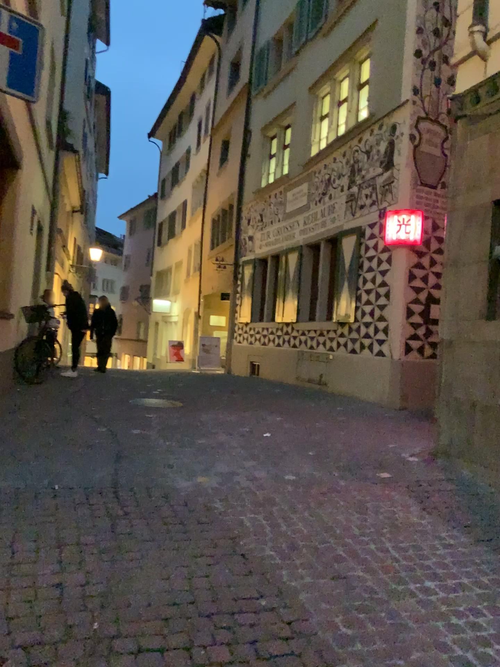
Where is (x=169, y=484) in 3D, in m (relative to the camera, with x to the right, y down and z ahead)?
(-0.57, 1.13, 3.93)

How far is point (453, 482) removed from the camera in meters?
4.69

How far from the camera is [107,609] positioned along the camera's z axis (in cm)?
231

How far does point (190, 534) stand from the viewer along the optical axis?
3166mm

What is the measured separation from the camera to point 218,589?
2.60 metres

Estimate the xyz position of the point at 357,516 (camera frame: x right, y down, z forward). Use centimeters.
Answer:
(73, 128, 371)

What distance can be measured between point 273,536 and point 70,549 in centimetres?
116

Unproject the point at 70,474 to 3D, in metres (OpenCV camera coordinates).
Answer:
(-1.25, 1.04, 3.87)

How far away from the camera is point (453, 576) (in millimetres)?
2965

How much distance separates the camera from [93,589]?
2447mm

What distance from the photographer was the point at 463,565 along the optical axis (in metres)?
3.10

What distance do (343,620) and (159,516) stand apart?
132 cm

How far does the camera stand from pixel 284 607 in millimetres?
2521

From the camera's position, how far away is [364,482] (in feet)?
14.8
